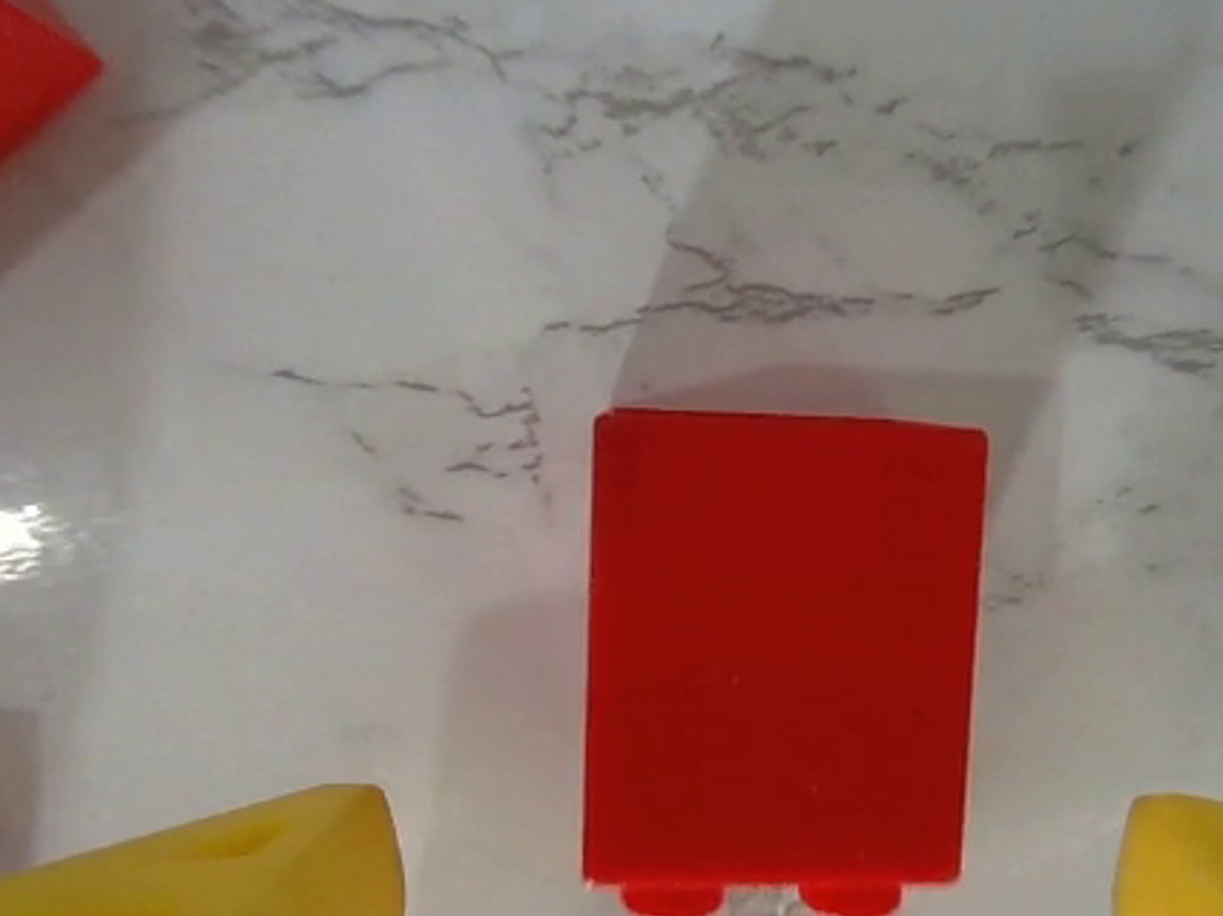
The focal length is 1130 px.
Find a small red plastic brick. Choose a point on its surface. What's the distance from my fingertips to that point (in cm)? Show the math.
Where the fingertips would meet: at (759, 848), depth ~ 9.5 cm
Small red plastic brick: at (788, 653), depth ~ 9.0 cm
Ahead = object depth - fingertip depth = 9.0 - 9.5 = -0.5 cm
Right of the fingertips ~ 0.2 cm
Down from the fingertips ~ -1.7 cm
Total distance = sqrt(ahead**2 + right**2 + down**2) = sqrt((-0.5)**2 + 0.2**2 + (-1.7)**2) = 1.8 cm
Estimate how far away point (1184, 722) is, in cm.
12.8
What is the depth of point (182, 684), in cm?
11.6
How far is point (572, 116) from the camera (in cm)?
11.5
